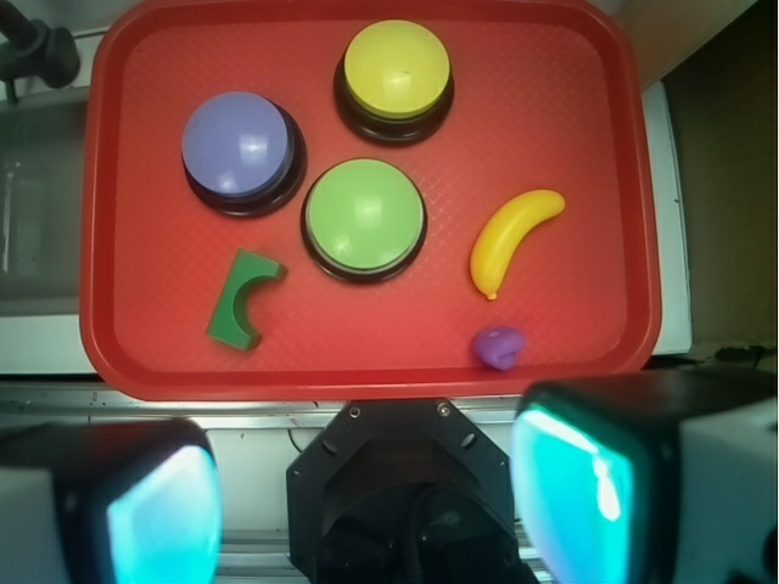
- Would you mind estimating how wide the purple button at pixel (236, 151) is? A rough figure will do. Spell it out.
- seven centimetres
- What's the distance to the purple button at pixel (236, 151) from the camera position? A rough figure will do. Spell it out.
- twenty-five centimetres
